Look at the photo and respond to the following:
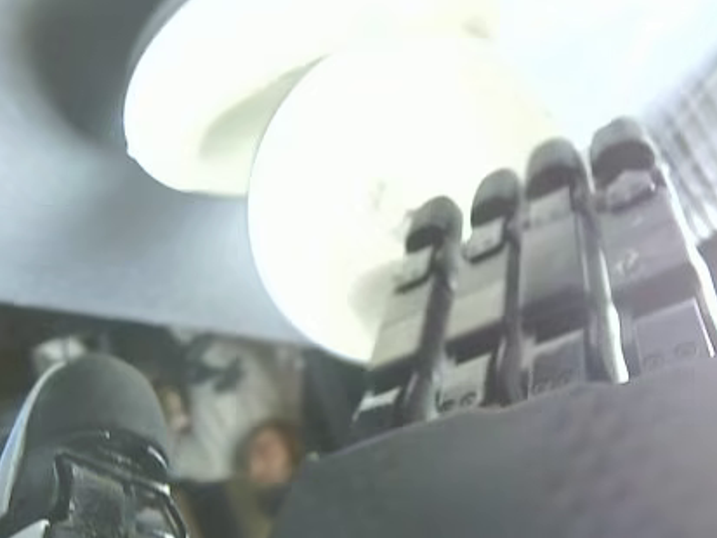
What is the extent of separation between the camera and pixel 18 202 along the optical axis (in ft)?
1.06

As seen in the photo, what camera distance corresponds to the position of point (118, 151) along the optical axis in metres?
0.32

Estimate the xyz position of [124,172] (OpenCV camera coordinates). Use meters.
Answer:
(-0.125, -0.051, 0.337)

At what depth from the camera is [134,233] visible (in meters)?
0.40

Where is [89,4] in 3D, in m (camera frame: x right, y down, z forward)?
(-0.098, -0.098, 0.235)

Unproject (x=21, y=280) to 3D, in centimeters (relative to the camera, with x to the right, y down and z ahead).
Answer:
(-21.0, 0.8, 39.4)

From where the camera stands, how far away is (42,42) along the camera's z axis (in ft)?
0.79

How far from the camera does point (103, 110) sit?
0.944 feet

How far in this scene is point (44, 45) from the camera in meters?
0.24

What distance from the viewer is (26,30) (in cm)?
23.5

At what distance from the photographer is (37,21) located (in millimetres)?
233

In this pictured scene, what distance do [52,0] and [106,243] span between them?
0.639 feet

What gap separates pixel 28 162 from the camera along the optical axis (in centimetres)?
29.9
